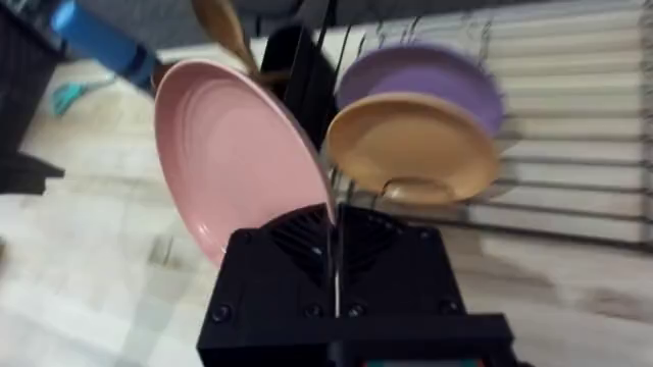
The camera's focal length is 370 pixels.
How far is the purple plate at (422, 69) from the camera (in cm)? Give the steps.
Real span ≈ 14.6 cm
Opposite edges: (348, 70), (500, 97)
Span in the image = sqrt((500 - 348)^2 + (97 - 70)^2) = 154 px
Depth = focal length * real span / span in the image = 370 * 14.6 / 154 = 35.1 cm
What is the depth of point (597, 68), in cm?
41.8
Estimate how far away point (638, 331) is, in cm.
33.4
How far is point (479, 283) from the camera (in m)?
0.398
